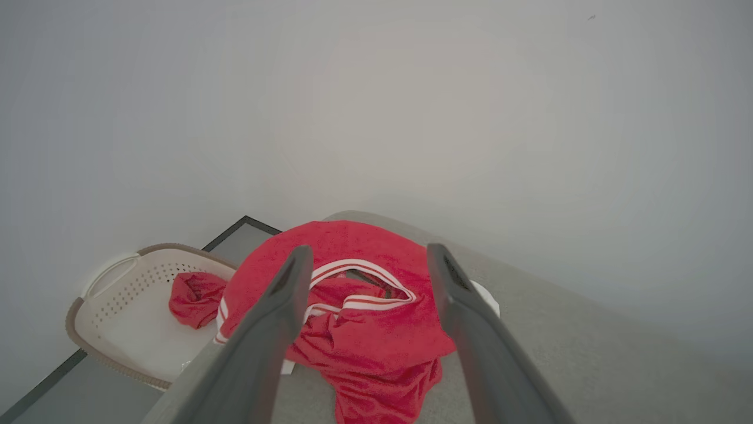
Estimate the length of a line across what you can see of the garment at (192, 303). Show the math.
Physical size ≈ 10.7 cm
Edge pixels: (186, 324), (203, 273)
Apparent size = √((203 − 186)² + (324 − 273)²) = 54 px
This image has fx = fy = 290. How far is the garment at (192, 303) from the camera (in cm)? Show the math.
Depth = focal length × physical size / apparent size = 290 × 10.7 / 54 = 57.5 cm
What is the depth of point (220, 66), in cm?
60.7
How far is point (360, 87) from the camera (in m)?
0.539
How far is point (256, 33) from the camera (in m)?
0.549
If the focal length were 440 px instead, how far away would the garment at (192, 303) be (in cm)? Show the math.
Depth = focal length × physical size / apparent size = 440 × 10.7 / 54 = 87.2 cm
